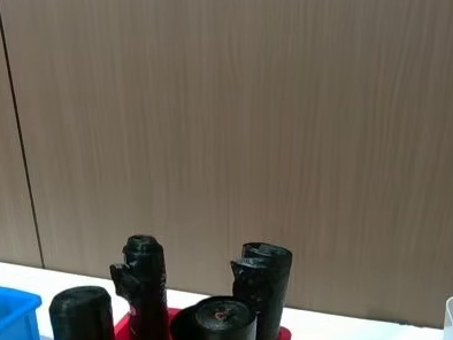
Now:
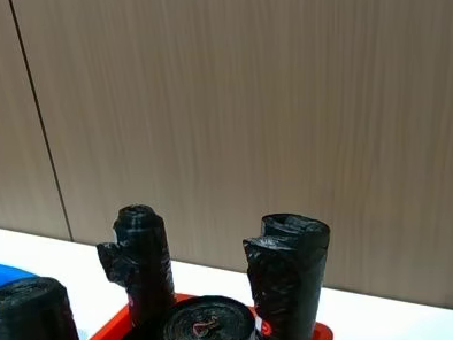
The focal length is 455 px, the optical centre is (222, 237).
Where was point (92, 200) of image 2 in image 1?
[68, 231]
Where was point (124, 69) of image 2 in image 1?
[110, 122]
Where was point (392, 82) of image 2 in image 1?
[328, 147]
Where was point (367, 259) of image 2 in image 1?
[308, 281]
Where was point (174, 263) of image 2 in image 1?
hidden
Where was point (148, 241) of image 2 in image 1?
[152, 263]
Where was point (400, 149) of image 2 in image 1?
[333, 197]
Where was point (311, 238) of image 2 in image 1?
[280, 259]
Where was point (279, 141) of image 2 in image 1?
[240, 187]
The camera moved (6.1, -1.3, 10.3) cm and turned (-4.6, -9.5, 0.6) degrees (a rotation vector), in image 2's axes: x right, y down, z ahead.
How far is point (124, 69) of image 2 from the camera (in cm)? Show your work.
Match in image 1: (110, 122)
Lens distortion: small
Corrected for the turn = (110, 122) rotated by (4.6, 9.5, -0.6) degrees = (185, 87)
Parallax in x = 185 − 124 = 61 px
Pixels from centre = 185 − 222 = -37 px
Depth = (focal length × move right − pixels from centre × move ahead) / parallax = (455 × 6.1 − (-37) × 10.3) / 61 = (2775.5 − (-381.1)) / 61 = 3156.6 / 61 = 51.7 cm
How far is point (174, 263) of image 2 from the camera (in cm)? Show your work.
Match in image 1: hidden, so can't triangulate
Depth by eye ≈ 61.8 cm
